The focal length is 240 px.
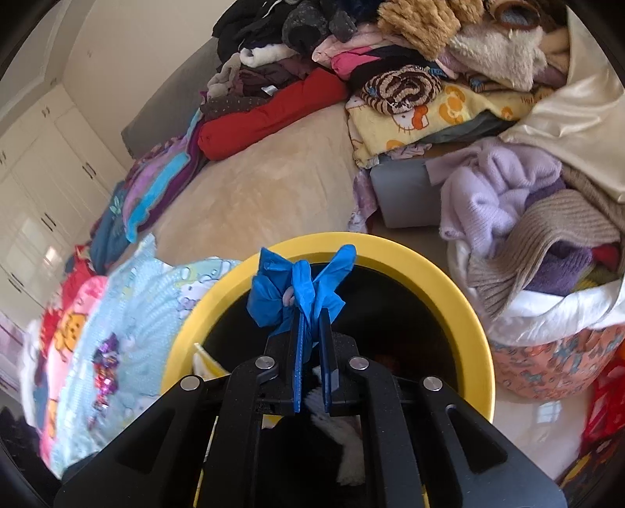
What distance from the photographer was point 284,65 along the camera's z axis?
1.981ft

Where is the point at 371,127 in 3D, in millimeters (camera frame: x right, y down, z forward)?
(161, -343, 558)

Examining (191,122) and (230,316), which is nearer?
(230,316)

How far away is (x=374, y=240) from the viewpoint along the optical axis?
0.604 feet

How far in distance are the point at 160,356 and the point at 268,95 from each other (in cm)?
80.7

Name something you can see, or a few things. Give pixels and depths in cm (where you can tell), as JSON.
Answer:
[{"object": "crumpled blue glove", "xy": [274, 289], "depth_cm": 13.1}, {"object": "full laundry basket", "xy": [555, 352]}]

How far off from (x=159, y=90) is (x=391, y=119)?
1780 mm

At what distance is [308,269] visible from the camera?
12.6 centimetres

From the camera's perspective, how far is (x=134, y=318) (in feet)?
1.117

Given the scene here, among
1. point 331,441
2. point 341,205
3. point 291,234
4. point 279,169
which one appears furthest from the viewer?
point 341,205

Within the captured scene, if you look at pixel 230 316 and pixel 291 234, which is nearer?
pixel 230 316

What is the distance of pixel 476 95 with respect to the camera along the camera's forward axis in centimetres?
37.3

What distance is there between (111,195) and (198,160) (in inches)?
97.59

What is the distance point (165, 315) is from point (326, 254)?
10.01 inches

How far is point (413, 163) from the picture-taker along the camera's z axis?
1.894 ft

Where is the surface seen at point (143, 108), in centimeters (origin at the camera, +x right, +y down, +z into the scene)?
(-140.3, -125.2, 135.5)

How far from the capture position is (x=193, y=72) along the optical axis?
1050 millimetres

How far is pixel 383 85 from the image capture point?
0.454 m
